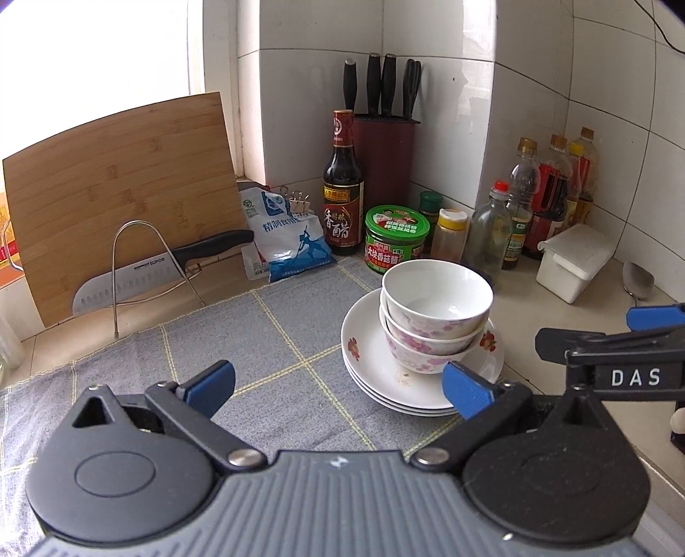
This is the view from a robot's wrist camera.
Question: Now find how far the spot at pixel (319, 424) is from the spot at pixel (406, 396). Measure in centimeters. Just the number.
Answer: 9.2

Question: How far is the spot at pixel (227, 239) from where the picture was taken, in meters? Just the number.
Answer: 0.446

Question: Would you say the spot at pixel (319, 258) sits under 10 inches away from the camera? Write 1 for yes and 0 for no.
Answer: 0

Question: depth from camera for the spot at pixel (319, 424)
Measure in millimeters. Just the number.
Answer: 300

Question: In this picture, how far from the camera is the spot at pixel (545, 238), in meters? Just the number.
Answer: 0.535

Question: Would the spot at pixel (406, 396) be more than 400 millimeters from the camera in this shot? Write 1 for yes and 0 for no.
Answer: 0

